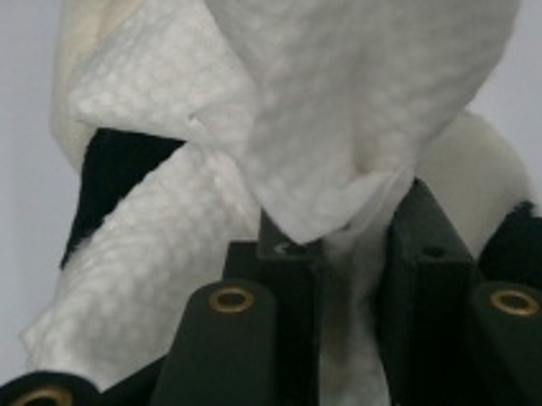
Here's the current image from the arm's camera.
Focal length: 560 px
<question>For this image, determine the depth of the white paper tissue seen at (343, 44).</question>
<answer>8 cm</answer>
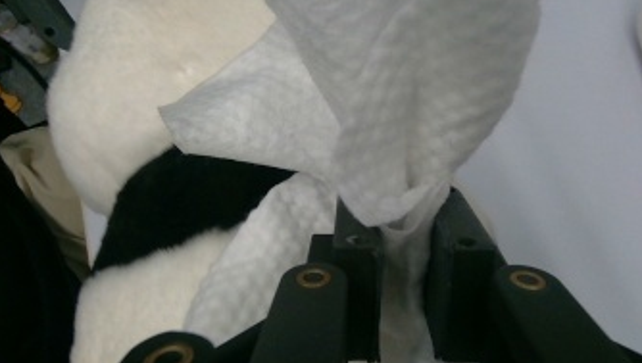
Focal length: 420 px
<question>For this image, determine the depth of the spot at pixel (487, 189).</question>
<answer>22 cm</answer>
